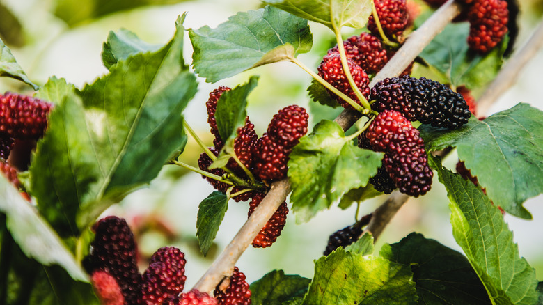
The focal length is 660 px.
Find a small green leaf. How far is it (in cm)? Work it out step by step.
Pixel: (248, 42)
Opposite edges: (193, 56), (308, 27)
Size in the image = sqrt((308 - 193)^2 + (56 - 27)^2) = 119 px
Physical size ≈ 3.6 cm
Depth = focal length * physical size / size in the image = 660 * 3.6 / 119 = 20.0 cm
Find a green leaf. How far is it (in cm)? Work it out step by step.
Pixel: (111, 136)
Opposite edges: (44, 216), (182, 28)
Size in the image = sqrt((182 - 44)^2 + (216 - 28)^2) = 233 px
Physical size ≈ 5.5 cm
Depth = focal length * physical size / size in the image = 660 * 5.5 / 233 = 15.6 cm
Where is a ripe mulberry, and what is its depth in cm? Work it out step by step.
Pixel: (401, 152)
Opposite edges: (381, 113), (423, 193)
Size in the image = sqrt((423 - 381)^2 + (193 - 113)^2) = 90 px
Physical size ≈ 2.4 cm
Depth = focal length * physical size / size in the image = 660 * 2.4 / 90 = 17.6 cm
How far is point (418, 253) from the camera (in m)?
0.209
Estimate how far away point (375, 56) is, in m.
0.218
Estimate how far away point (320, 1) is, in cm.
17.8
